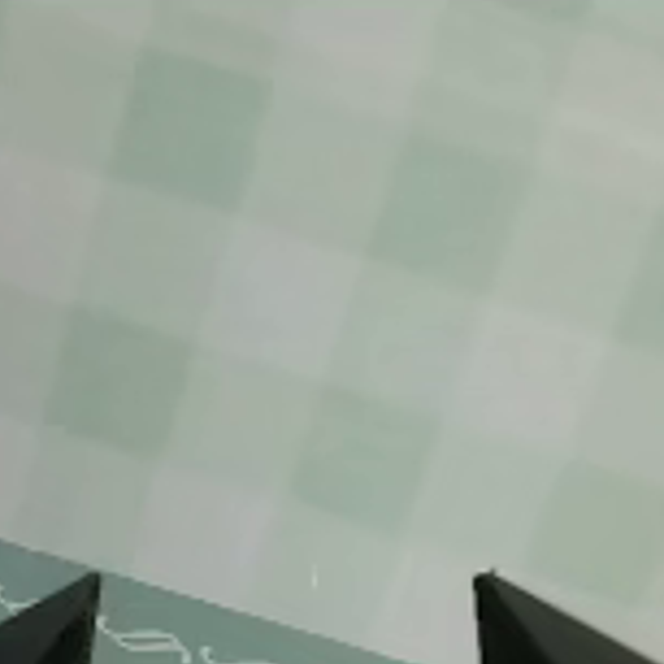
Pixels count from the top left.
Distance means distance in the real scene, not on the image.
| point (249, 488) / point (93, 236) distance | 92 mm |
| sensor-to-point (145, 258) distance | 301 mm |
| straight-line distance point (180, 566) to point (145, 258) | 100 mm |
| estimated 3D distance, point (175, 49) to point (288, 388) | 105 mm |
